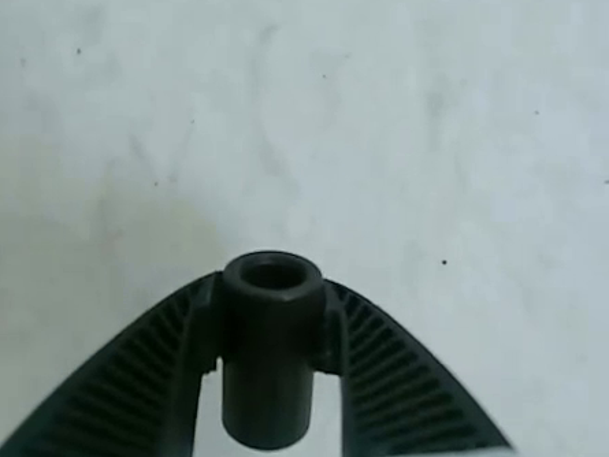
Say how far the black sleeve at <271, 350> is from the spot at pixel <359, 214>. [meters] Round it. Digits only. 0.06
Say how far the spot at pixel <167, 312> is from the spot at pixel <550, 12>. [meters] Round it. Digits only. 0.14
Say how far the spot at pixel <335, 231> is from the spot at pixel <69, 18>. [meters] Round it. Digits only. 0.09
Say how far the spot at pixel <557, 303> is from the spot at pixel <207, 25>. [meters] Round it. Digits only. 0.13
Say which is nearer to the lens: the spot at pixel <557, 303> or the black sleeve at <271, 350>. black sleeve at <271, 350>
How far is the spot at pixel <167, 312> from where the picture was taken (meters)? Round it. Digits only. 0.12
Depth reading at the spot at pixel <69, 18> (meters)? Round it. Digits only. 0.16
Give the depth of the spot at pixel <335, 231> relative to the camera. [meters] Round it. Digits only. 0.17
